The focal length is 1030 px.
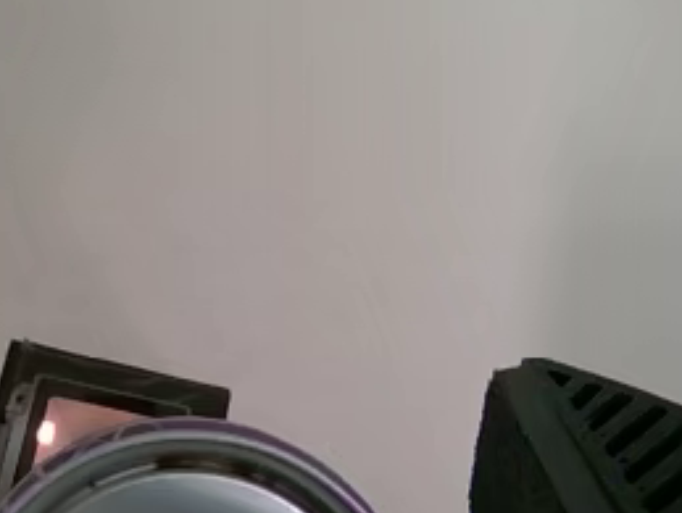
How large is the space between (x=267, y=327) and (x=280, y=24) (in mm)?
83

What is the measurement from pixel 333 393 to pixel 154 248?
0.060m

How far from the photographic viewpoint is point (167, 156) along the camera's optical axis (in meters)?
0.271

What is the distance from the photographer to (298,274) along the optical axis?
27.4 cm

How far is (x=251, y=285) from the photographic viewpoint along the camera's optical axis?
27.0 centimetres

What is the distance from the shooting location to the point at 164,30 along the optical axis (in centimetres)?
27.6

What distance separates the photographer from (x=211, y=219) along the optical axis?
0.271 m

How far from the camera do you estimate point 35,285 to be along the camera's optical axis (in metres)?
0.258

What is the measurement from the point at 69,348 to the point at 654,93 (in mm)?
175

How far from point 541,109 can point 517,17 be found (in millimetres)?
27

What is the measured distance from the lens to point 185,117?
0.274 meters

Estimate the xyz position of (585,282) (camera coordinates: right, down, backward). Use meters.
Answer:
(0.064, 0.007, -0.290)

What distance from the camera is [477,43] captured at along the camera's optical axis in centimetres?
29.4

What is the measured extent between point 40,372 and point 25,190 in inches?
1.88

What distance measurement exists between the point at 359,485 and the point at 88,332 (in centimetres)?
8.1

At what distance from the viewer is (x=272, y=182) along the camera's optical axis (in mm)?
276

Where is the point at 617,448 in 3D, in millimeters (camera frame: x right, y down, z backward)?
(27, 19, -105)

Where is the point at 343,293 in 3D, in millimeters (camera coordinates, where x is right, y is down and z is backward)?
(0, 10, -275)

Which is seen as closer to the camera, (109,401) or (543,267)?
(109,401)

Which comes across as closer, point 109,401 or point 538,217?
point 109,401
